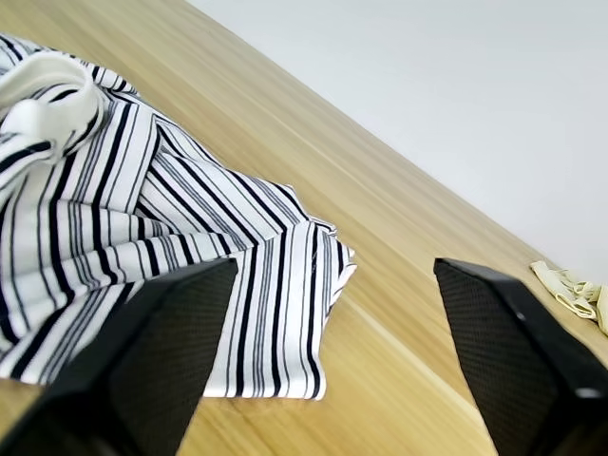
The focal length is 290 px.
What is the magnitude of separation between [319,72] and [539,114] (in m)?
0.428

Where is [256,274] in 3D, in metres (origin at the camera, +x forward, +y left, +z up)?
(0.215, 0.037, -0.022)

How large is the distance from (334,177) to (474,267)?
35.4 centimetres

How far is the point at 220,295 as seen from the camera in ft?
0.289

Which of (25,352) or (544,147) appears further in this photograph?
(544,147)

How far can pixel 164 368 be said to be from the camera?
0.062m

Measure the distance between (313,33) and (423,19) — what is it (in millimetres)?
210

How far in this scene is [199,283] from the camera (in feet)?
0.245

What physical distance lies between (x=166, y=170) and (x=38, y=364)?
0.488 feet

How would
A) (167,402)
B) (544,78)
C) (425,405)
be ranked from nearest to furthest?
(167,402), (425,405), (544,78)

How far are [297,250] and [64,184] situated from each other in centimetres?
15.9

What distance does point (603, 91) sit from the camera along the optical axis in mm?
473

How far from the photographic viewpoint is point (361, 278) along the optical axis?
29.3 cm

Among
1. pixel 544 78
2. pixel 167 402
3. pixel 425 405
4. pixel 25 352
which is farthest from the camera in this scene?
pixel 544 78

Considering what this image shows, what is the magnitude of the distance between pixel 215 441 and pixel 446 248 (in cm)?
39.5

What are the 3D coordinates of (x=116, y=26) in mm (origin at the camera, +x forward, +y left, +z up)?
(413, 274, 316)

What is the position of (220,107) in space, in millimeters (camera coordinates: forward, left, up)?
(400, 118, 189)

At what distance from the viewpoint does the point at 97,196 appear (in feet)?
0.616

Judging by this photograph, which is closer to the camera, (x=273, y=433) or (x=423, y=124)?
(x=273, y=433)

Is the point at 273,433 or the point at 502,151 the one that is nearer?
the point at 273,433

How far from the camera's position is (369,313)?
262 mm

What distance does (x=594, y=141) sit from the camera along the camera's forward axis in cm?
51.4

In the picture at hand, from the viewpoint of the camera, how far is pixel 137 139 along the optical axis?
0.218 metres
